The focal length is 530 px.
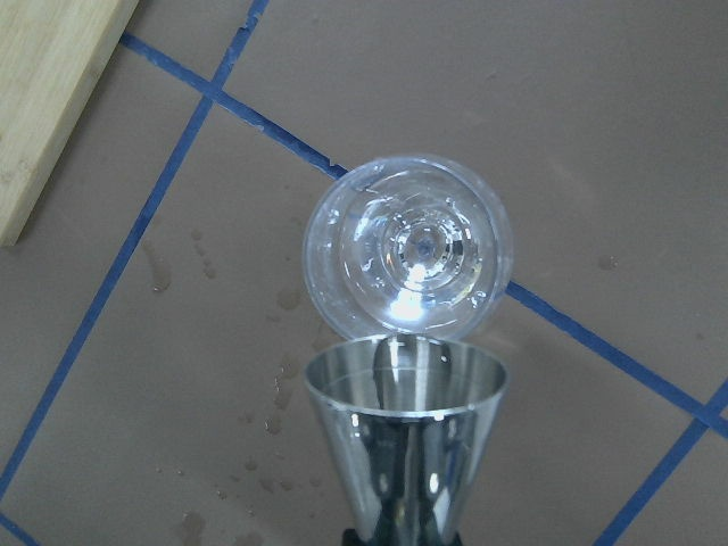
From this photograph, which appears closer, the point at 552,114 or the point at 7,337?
the point at 552,114

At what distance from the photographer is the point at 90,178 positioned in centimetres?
40.5

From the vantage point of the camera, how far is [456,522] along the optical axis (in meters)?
0.20

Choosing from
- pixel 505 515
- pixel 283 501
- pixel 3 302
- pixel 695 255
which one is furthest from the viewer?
pixel 3 302

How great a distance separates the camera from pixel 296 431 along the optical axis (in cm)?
38.9

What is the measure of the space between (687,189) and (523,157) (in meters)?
0.10

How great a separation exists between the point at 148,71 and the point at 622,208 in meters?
0.34

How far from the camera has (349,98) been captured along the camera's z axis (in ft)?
1.18

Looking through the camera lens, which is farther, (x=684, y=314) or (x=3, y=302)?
(x=3, y=302)

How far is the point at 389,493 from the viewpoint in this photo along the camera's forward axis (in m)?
0.19

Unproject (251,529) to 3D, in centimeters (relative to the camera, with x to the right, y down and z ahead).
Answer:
(-8.5, 19.3, 40.2)

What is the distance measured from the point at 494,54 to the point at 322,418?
0.26 meters

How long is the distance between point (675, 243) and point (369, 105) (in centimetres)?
21.5

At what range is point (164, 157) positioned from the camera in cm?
39.2

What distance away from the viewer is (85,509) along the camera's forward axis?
43.0 cm

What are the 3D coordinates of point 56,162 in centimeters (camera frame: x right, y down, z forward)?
(-23.8, -8.8, 40.9)

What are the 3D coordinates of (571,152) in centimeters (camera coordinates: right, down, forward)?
(13.1, -7.8, 33.6)

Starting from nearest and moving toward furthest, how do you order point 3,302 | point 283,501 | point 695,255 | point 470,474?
point 470,474
point 695,255
point 283,501
point 3,302

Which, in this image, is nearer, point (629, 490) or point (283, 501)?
point (629, 490)

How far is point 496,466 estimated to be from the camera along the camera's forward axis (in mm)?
360

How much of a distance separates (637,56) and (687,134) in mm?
57

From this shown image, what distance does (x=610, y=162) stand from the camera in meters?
0.33

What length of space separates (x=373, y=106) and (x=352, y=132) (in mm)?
23
